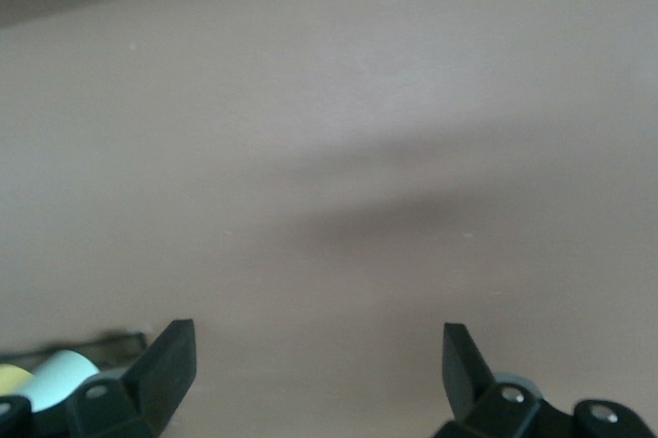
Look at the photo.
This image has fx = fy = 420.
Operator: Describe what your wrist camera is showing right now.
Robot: Two black gripper fingers reach in from the bottom corners over a mostly bare, greyish-beige surface with soft shadows, and part of a pale mint object and a yellow one can be seen at the lower left.
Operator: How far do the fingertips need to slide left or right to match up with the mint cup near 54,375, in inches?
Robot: 11.6 inches to the left or so.
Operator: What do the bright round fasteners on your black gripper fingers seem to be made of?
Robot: Metal
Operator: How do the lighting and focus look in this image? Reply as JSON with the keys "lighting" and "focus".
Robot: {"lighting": "dim and soft, with diffuse shadows", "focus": "slightly soft"}
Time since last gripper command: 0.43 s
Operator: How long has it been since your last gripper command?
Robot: 0.43 s
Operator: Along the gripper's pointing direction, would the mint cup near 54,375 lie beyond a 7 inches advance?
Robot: yes
